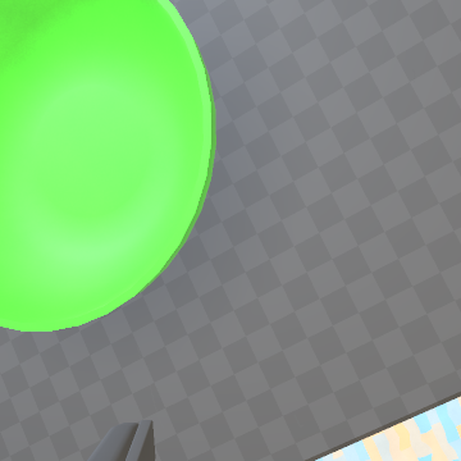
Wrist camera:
What's the left-right separation from the fingertips to the surface at [423, 363], in centimetres? Use a full sentence.
The left/right displacement of the surface at [423, 363] relative to the tool tip is 3.6 cm to the right.
The gripper needs to line up with the bowl at [50, 154]; what side-to-side move does that take, in centimetres? Use a full sentence.
The lateral offset of the bowl at [50, 154] from the gripper fingertips is 11.6 cm to the left.
Estimate depth: the bowl at [50, 154]. Use centimetres. Use a full sentence.
The z-distance from the camera to the bowl at [50, 154] is 27.9 cm.
Tell me the sideways distance I'd have to cover to line up with the surface at [295, 33]. Use centimetres. Use a full sentence.
Centering the tool tip on the surface at [295, 33] calls for a sideways translation of 1.1 cm to the left.
in gripper-cam coordinates, is the surface at [295, 33] an up move or a down move? Use a full sentence.
For the jaws to point directly at the surface at [295, 33], the camera frame direction is up.
Quick check: fingertips to the surface at [423, 363], along the approach axis, how far, in centimetres? Use a full sentence.
Depth-wise, along the approach, the surface at [423, 363] lies in front of the fingers by 12.7 cm.
Advance the TCP 8 cm along its approach direction: would it remain short of the surface at [295, 33]?
Yes.
